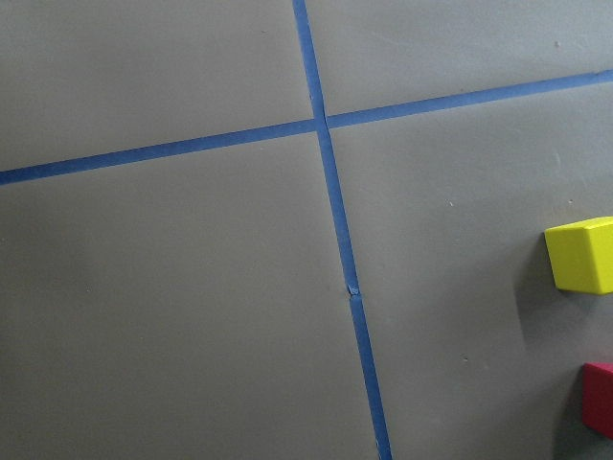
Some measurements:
Q: How far into the scene is the yellow block, counting from the camera?
A: Somewhere near 322 millimetres.
Q: If I'm looking through this camera, how far away is the red block?
A: 343 millimetres from the camera.
